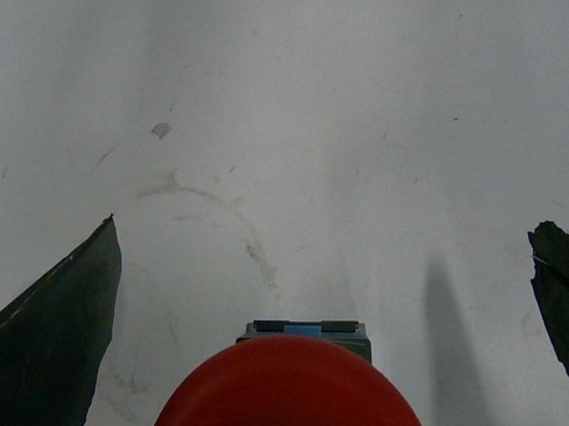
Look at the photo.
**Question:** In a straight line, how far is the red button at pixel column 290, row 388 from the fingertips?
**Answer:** 37 millimetres

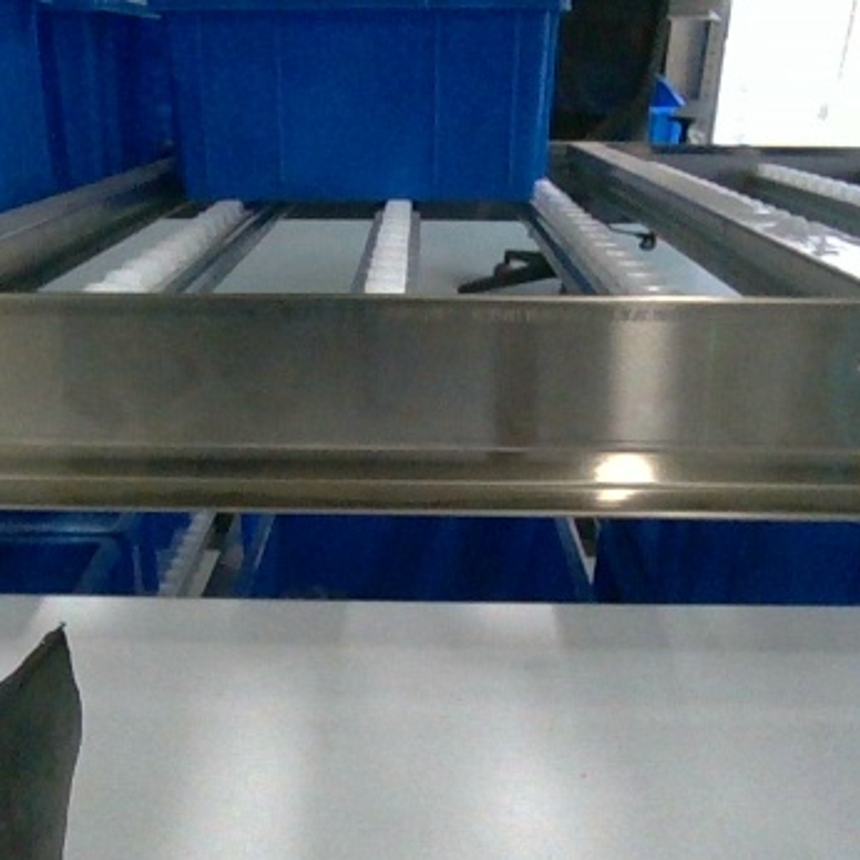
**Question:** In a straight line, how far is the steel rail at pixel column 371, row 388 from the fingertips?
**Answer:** 317 millimetres

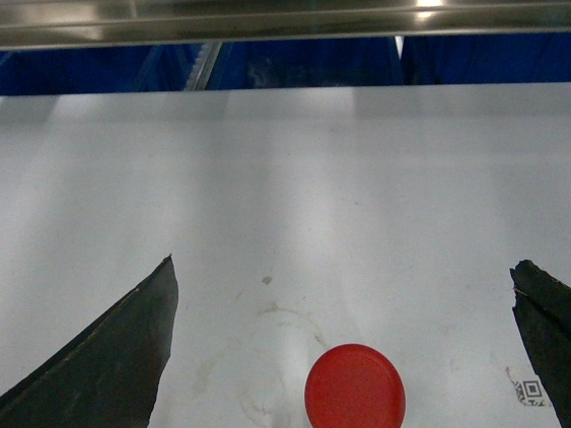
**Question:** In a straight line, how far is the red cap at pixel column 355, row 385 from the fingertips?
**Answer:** 73 millimetres

